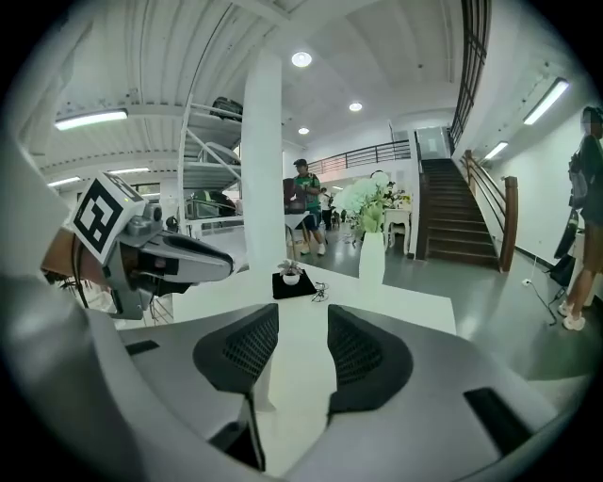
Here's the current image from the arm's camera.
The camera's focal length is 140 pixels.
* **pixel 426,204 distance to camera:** 1.7 meters
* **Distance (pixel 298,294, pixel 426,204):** 2.2 meters
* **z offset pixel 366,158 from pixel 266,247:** 4.4 meters
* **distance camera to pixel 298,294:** 0.5 meters
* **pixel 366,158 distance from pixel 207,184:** 6.2 meters
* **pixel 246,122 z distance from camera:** 0.9 meters
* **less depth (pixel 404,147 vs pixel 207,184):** pixel 207,184
